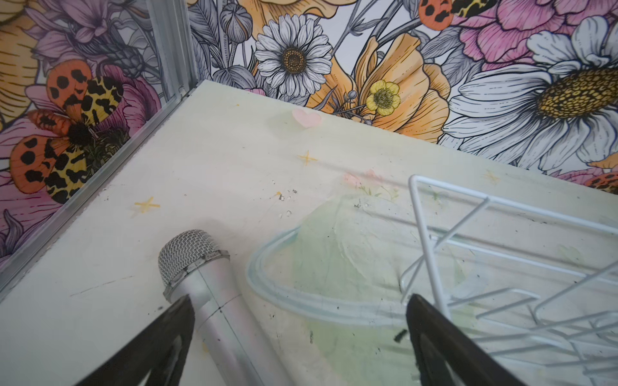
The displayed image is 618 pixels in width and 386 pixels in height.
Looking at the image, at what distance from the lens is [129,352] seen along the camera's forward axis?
0.215ft

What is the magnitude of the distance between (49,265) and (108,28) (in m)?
0.249

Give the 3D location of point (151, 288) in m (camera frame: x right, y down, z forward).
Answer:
(-0.124, 0.079, 0.179)

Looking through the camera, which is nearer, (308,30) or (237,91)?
(308,30)

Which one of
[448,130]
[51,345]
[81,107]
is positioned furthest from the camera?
[448,130]

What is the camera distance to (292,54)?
14.08 inches

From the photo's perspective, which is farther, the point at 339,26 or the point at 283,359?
the point at 339,26

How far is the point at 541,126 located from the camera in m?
0.377

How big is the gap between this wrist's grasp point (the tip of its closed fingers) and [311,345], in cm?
10.9

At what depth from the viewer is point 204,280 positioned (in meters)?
0.149

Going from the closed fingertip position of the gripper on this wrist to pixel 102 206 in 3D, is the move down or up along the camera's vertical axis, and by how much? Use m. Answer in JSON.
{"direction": "up", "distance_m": 0.032}

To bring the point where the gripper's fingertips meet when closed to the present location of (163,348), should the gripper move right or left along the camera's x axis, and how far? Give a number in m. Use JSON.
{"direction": "left", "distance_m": 0.047}

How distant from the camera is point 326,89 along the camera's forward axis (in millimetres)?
390

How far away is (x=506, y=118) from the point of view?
1.237ft

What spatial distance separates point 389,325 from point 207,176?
0.239m

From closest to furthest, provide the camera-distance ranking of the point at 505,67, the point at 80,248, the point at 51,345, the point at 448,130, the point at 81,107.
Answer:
the point at 51,345 → the point at 80,248 → the point at 81,107 → the point at 505,67 → the point at 448,130

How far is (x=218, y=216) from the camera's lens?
0.230 m

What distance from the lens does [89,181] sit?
0.898ft

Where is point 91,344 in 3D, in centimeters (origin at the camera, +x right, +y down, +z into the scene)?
(-14.6, 10.4, 15.1)

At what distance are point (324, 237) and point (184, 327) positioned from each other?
168 mm

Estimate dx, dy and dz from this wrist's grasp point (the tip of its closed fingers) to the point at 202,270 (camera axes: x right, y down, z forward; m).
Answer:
(-0.068, 0.004, 0.057)

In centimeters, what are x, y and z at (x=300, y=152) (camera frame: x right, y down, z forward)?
(-0.1, -4.5, 31.6)

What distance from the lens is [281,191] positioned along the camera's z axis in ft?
0.872

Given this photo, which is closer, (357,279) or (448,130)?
(357,279)

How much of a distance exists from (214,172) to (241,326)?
0.170m

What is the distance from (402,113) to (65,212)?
19.82 inches

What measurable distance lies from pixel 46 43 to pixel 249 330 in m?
0.298
